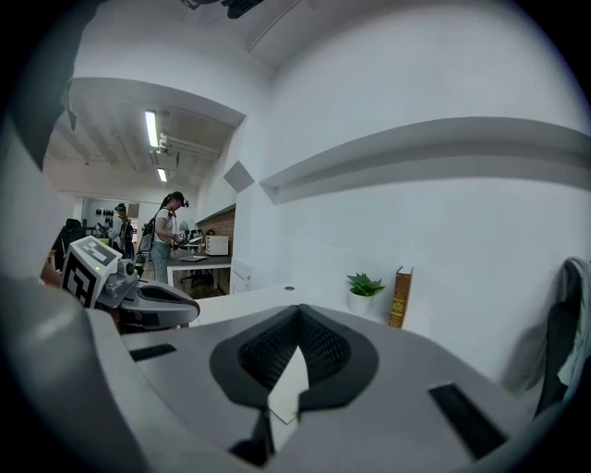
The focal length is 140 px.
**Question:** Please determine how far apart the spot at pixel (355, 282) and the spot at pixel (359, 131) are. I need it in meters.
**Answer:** 0.629 meters

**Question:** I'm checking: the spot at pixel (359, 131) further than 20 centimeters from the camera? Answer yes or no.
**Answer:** Yes

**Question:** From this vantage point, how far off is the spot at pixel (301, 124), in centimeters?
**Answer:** 70.3 centimeters

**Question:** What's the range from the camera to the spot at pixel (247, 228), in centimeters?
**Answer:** 102.2 centimeters

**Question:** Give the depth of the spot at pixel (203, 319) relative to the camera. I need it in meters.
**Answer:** 0.412 meters

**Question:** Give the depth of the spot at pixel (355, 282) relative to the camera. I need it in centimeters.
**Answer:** 56.1 centimeters

